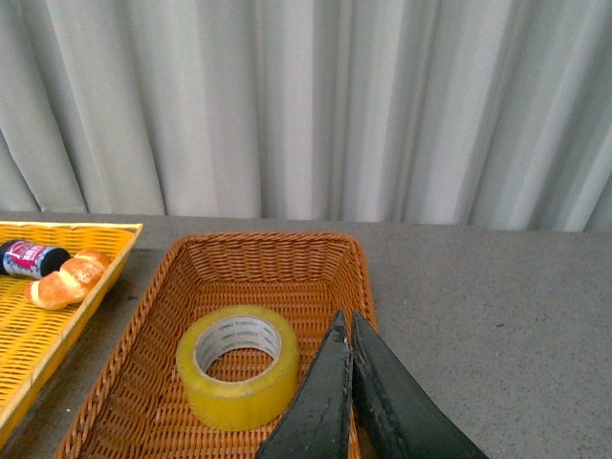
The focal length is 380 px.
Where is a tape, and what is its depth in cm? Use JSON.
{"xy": [243, 405], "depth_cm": 31.8}
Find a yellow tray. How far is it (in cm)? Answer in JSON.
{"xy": [36, 337], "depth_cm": 43.3}
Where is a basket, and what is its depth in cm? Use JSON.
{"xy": [307, 276], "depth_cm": 51.6}
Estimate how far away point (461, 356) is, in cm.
42.4
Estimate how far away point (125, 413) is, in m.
0.32
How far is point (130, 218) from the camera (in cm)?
68.2
